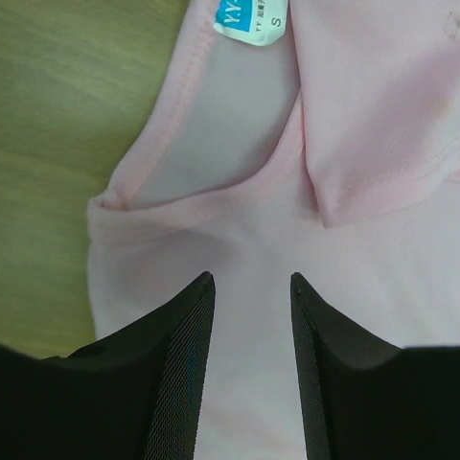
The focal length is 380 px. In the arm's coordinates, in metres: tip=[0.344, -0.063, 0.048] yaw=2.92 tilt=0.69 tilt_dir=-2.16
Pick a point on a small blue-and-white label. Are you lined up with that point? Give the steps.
Small blue-and-white label: at (228, 16)
Where the gripper would land if lowered vertically: (232, 257)
Offset right in the picture ≈ 0.000 m
Offset up in the picture ≈ 0.105 m
Picture right, in the arm's axes = (cos(yaw), sin(yaw)) = (cos(2.92), sin(2.92)) = (-0.976, 0.220)
Picture up, in the arm's axes = (-sin(yaw), cos(yaw)) = (-0.220, -0.976)
Move = offset right × picture right + offset up × picture up = 0.000 × (-0.976, 0.220) + 0.105 × (-0.220, -0.976) = (-0.023, -0.102) m
Target = tip + move = (0.344, -0.063) + (-0.023, -0.102) = (0.321, -0.165) m
Length of the move = √((-0.023)² + (-0.102)²) = 0.105 m
Lined up (within 0.02 m)? 0.105 ≥ 0.02, so no
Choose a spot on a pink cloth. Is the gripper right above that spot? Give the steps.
Pink cloth: at (331, 126)
Where the gripper would land if lowered vertically: (232, 257)
Offset right in the picture ≈ 0.046 m
Offset up in the picture ≈ 0.061 m
Picture right, in the arm's axes = (cos(yaw), sin(yaw)) = (cos(2.92), sin(2.92)) = (-0.976, 0.220)
Picture up, in the arm's axes = (-sin(yaw), cos(yaw)) = (-0.220, -0.976)
Move = offset right × picture right + offset up × picture up = 0.046 × (-0.976, 0.220) + 0.061 × (-0.220, -0.976) = (-0.058, -0.049) m
Target = tip + move = (0.344, -0.063) + (-0.058, -0.049) = (0.286, -0.112) m
Length of the move = √((-0.058)² + (-0.049)²) = 0.076 m
Lined up (within 0.02 m)? 0.076 ≥ 0.02, so no
